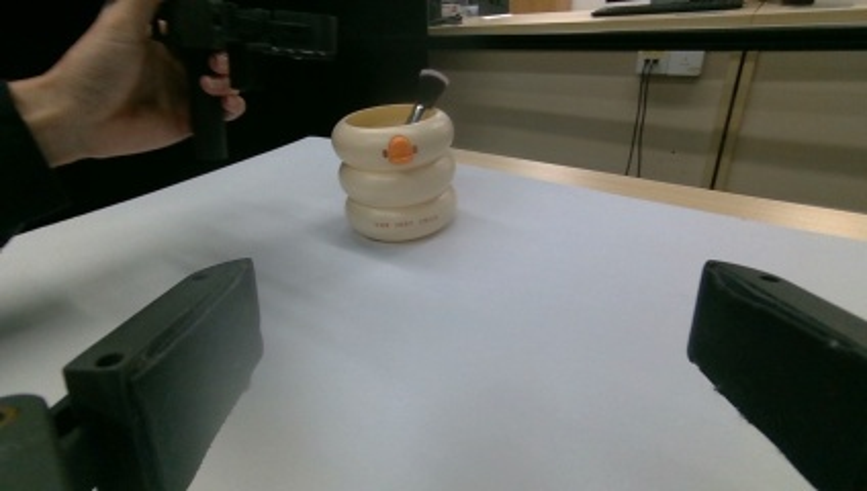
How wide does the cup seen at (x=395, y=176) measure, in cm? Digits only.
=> 9.6
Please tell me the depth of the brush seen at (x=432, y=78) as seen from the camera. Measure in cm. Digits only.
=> 37.2
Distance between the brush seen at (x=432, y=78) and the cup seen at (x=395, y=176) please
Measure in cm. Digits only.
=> 9.4
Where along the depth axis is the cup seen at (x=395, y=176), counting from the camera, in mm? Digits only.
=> 349
